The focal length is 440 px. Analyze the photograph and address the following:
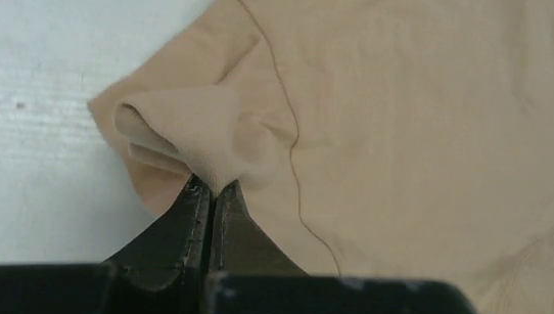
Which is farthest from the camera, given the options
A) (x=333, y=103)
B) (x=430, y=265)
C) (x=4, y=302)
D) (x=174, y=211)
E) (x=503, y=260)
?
(x=503, y=260)

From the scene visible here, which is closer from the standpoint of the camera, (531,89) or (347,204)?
(347,204)

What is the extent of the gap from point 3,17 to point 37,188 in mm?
84

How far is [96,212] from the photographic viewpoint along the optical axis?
211mm

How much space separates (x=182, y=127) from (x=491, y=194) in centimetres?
24.8

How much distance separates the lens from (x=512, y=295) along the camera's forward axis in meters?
0.313

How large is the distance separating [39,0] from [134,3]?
0.152 ft

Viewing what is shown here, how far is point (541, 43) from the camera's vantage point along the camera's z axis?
333 millimetres

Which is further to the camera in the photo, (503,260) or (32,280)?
(503,260)

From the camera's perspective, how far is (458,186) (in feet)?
0.991

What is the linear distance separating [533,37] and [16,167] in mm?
344

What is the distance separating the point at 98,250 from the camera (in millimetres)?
211

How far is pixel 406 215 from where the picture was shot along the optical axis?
284 mm

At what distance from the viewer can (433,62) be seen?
29.5cm

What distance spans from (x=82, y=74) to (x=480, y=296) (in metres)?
0.280

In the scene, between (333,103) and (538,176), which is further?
(538,176)

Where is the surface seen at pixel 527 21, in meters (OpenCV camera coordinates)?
(0.177, -0.096, 0.328)

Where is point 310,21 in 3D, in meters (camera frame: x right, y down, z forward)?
(0.019, -0.079, 0.259)

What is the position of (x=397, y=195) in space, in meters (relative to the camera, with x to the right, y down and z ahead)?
(0.073, 0.024, 0.282)

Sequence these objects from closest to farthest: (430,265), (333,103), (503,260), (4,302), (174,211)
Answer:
1. (4,302)
2. (174,211)
3. (333,103)
4. (430,265)
5. (503,260)

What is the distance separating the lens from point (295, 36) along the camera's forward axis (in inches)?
10.01

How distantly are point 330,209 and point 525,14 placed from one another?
0.677 feet

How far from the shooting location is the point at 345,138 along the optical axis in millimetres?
268
